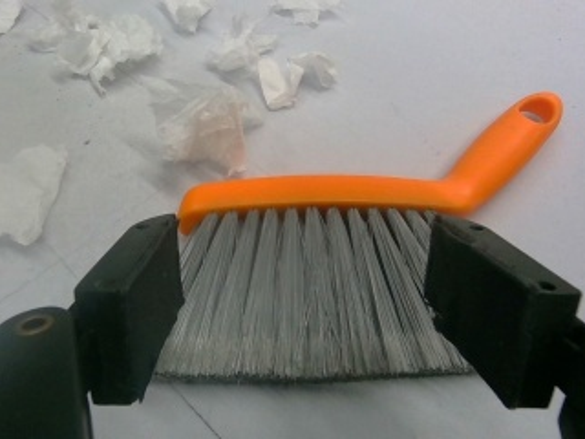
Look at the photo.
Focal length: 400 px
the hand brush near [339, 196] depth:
16.1 cm
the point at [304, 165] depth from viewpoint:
19.4 cm
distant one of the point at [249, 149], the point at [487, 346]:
The point at [249, 149]
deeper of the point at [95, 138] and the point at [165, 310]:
The point at [95, 138]
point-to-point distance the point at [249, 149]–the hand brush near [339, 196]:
6.0 cm
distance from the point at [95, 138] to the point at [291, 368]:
14.8 cm
